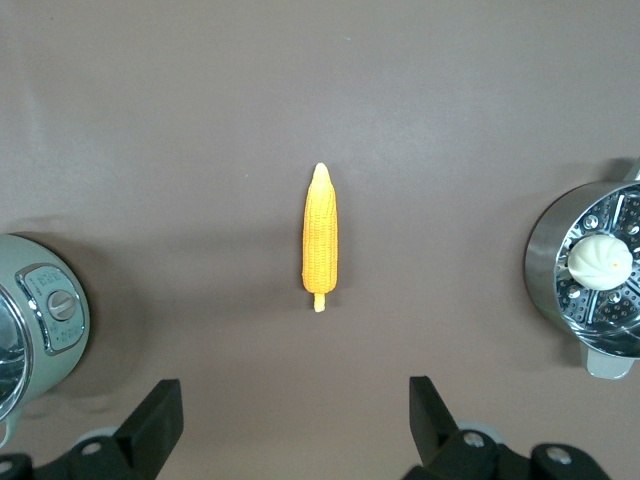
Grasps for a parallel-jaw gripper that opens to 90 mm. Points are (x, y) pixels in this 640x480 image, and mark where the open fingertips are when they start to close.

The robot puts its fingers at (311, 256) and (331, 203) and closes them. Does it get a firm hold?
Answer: No

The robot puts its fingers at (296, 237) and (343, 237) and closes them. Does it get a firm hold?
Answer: Yes

